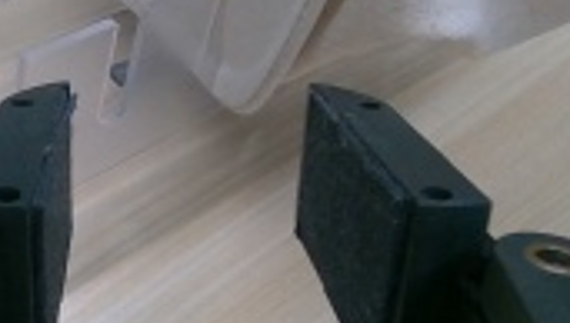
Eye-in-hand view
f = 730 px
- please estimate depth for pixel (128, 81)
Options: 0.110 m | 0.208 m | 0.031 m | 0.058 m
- 0.208 m
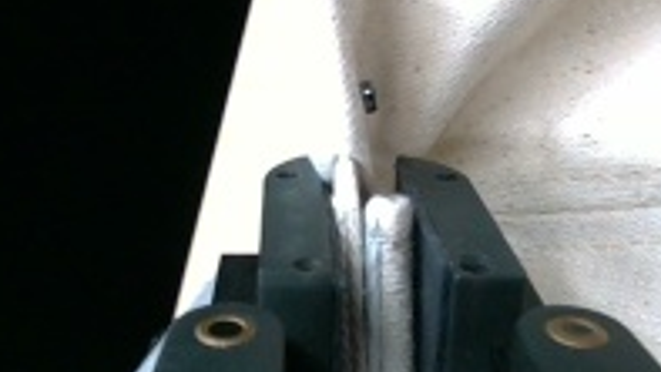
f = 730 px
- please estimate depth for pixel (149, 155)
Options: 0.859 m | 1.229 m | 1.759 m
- 1.229 m
